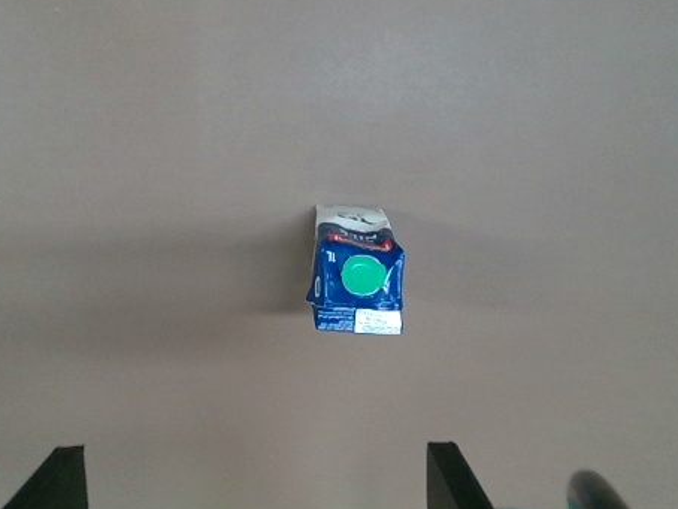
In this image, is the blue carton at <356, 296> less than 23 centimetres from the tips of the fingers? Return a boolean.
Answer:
false
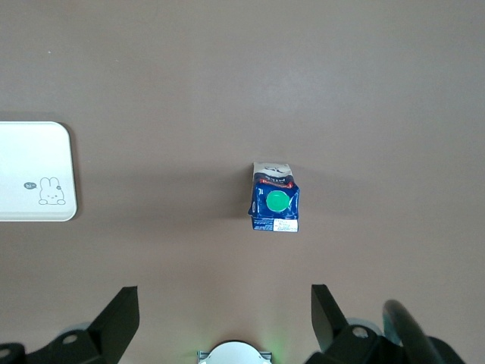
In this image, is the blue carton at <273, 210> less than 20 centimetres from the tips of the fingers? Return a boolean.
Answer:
false
